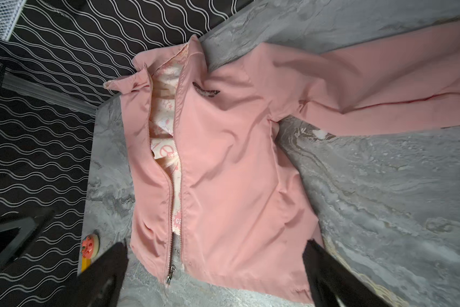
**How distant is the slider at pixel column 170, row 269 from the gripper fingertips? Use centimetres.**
39.0 centimeters

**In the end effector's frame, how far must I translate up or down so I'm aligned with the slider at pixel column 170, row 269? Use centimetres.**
down by 32.6 centimeters

